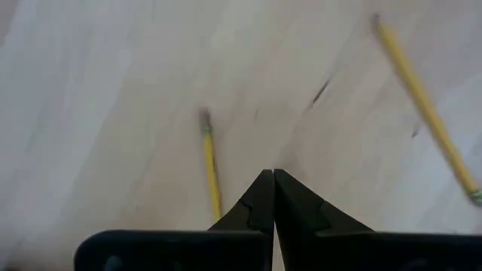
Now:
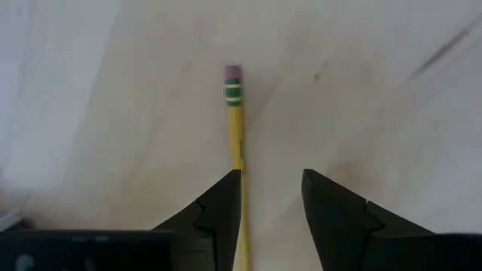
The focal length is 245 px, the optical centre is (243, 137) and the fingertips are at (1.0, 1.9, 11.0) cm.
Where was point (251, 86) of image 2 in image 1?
[215, 121]
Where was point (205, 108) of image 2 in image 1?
[185, 139]
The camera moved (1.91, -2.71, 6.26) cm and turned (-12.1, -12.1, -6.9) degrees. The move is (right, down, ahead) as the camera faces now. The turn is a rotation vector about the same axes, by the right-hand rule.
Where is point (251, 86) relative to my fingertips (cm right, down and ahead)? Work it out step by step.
In image 1: (215, 121)
Lens distortion: small
With the camera's turn undone = (215, 121) rotated by (12.1, 12.1, 6.9) degrees = (272, 67)
Parallax in x = 272 - 251 = 21 px
Pixels from centre = 272 - 243 = 29 px
Depth = (focal length * move right - pixels from centre * move ahead) / parallax = (245 * 1.91 - 29 * 6.26) / 21 = (467.95 - 181.54) / 21 = 286.41 / 21 = 13.6 cm
Right of the camera = (x - centre x) * depth / focal length = (251 - 243) * 13.6 / 245 = 0.4 cm
Down from the camera = (y - centre y) * depth / focal length = (86 - 137) * 13.6 / 245 = -2.8 cm
Offset = (right, down, depth) - fingertips = (0.4, -2.8, 13.6) - (1.0, 1.9, 11.0) = (-0.6, -4.7, 2.6) cm
Would the fingertips close on that exact spot? no
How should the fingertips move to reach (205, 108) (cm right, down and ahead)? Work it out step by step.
In image 1: (185, 139)
Lens distortion: small
With the camera's turn undone = (185, 139) rotated by (12.1, 12.1, 6.9) degrees = (240, 83)
Parallax in x = 240 - 205 = 35 px
Pixels from centre = 240 - 243 = -3 px
Depth = (focal length * move right - pixels from centre * move ahead) / parallax = (245 * 1.91 - (-3) * 6.26) / 35 = (467.95 - (-18.78)) / 35 = 486.73 / 35 = 13.9 cm
Right of the camera = (x - centre x) * depth / focal length = (205 - 243) * 13.9 / 245 = -2.2 cm
Down from the camera = (y - centre y) * depth / focal length = (108 - 137) * 13.9 / 245 = -1.6 cm
Offset = (right, down, depth) - fingertips = (-2.2, -1.6, 13.9) - (1.0, 1.9, 11.0) = (-3.2, -3.5, 2.9) cm
Would the fingertips close on that exact spot? no
